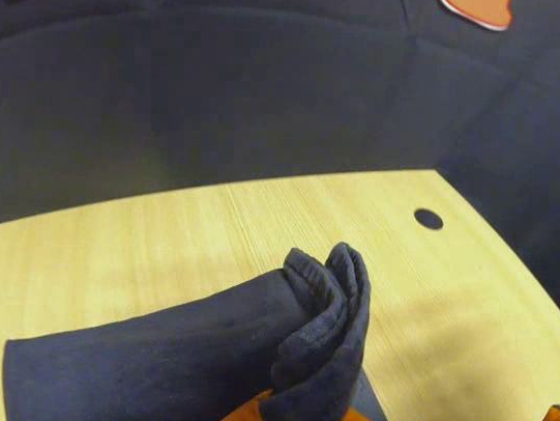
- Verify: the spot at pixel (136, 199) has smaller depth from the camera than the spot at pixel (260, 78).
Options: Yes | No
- No
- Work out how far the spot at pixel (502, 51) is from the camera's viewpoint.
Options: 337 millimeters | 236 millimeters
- 337 millimeters
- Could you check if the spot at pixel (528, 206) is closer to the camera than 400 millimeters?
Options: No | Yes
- No
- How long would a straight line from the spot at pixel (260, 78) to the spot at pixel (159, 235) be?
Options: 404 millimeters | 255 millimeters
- 255 millimeters
